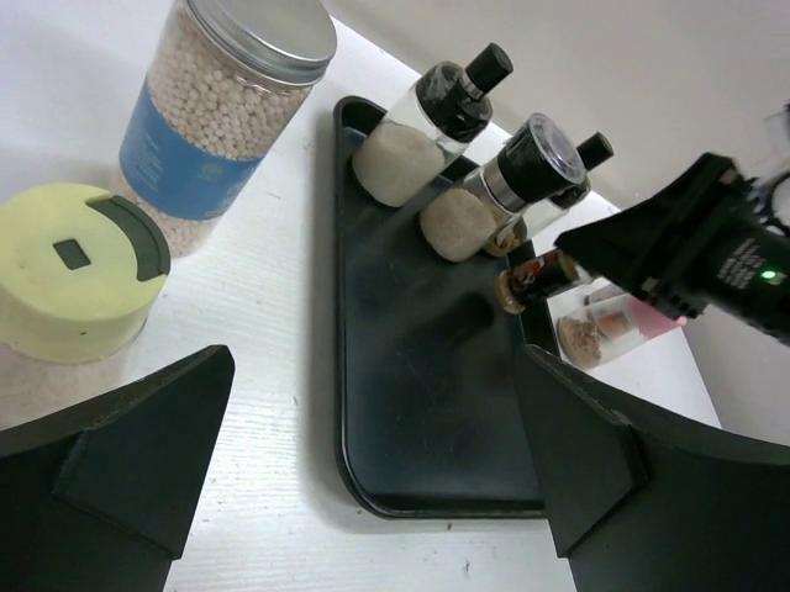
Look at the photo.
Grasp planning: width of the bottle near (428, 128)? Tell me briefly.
About 59mm, judging by the image.
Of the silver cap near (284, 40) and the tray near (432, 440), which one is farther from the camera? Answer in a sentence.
The more distant is the tray.
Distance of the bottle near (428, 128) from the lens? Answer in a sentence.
It's roughly 349mm from the lens.
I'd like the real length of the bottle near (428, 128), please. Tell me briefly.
143mm or so.
